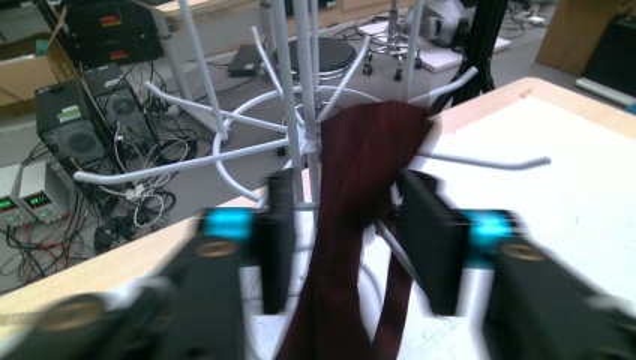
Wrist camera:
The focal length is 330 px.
From where the picture was taken, the surface at (227, 89) is about 214 centimeters away.
From where the picture was taken, the surface at (434, 53) is about 230 centimeters away.
From where the picture was taken, the surface at (402, 56) is about 233 centimeters away.
From where the picture was taken, the surface at (80, 35) is about 224 centimeters away.
From where the picture was taken, the surface at (617, 260) is about 33 centimeters away.
